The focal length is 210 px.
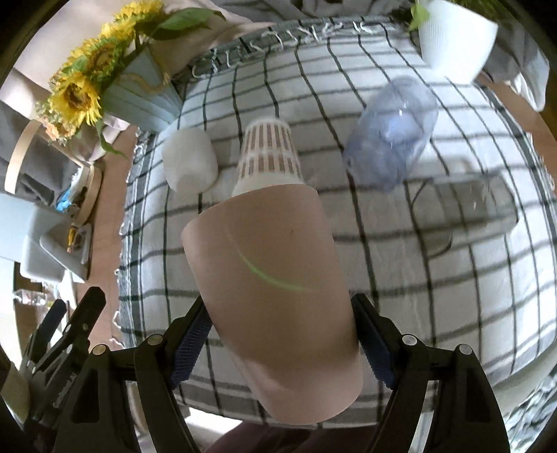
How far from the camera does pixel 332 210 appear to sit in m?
0.203

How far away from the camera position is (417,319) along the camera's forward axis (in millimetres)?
155

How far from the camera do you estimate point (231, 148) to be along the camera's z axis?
0.261 meters

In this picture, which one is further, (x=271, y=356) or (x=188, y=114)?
(x=188, y=114)

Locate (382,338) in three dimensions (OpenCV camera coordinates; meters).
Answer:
(0.039, 0.038, 0.070)

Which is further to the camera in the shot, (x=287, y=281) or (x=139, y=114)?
(x=139, y=114)

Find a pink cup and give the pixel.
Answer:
(271, 289)

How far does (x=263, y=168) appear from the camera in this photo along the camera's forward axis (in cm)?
16.0

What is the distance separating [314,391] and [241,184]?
0.477ft

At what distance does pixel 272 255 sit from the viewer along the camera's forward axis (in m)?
0.073

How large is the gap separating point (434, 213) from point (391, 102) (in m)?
0.114

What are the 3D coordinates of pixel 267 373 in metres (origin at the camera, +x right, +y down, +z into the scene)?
(-0.006, 0.054, 0.074)

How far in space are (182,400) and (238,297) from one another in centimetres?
25.8

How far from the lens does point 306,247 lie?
78mm

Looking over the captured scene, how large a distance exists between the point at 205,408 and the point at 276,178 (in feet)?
0.889

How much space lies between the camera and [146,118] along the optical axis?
29.0cm

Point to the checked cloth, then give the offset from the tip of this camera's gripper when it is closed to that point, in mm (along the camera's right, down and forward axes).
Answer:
[435, 296], offset (141, 16, 25)

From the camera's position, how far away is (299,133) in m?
0.235

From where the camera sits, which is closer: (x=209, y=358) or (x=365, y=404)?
(x=365, y=404)
